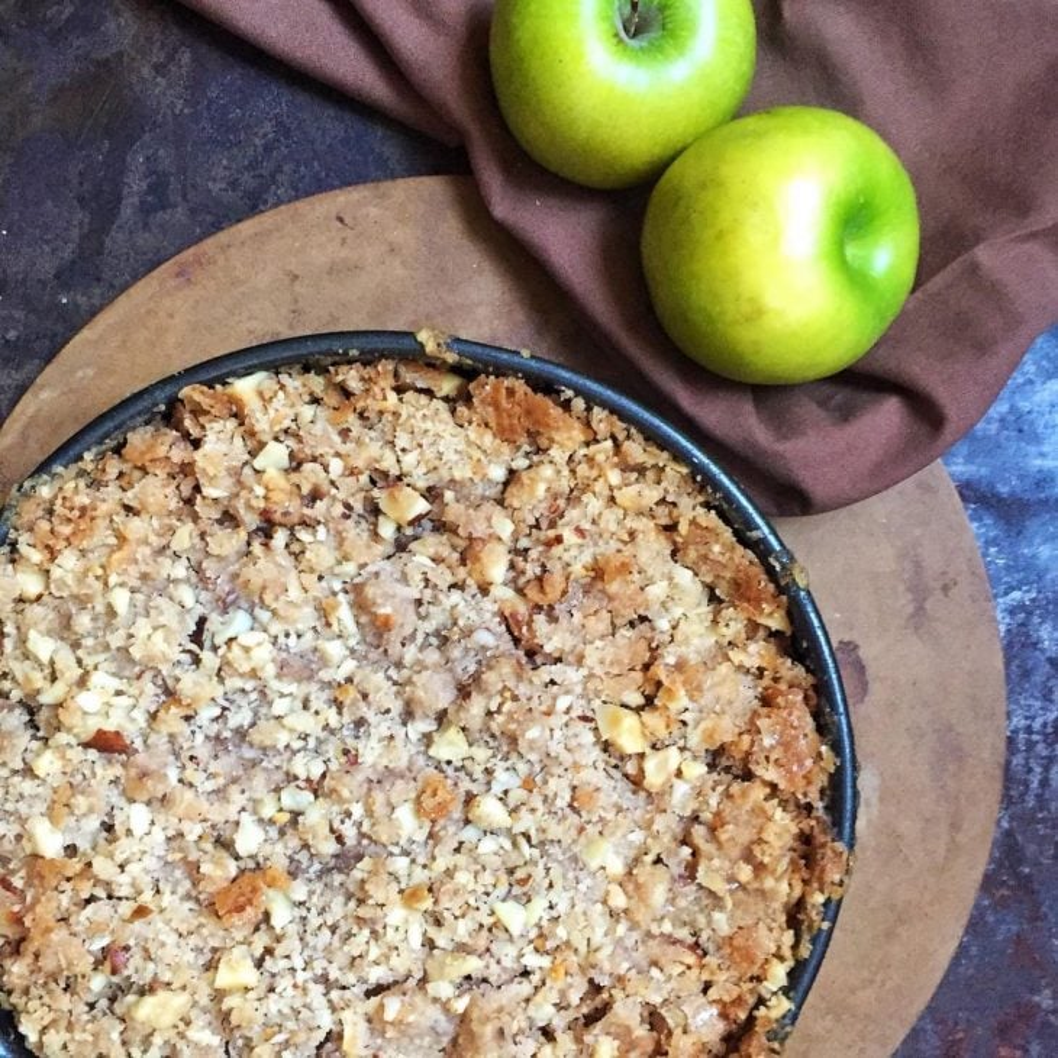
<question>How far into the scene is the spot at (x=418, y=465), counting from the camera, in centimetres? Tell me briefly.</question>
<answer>Depth: 50.8 cm.</answer>
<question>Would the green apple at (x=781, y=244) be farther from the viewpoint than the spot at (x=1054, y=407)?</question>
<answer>no</answer>
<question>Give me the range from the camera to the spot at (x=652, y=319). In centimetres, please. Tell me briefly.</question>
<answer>About 53.3 cm from the camera.</answer>
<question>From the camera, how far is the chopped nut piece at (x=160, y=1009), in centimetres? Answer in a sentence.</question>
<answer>It's about 48.7 cm away.</answer>
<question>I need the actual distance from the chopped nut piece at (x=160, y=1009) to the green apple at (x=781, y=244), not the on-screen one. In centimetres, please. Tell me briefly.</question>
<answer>Roughly 25.8 cm.</answer>
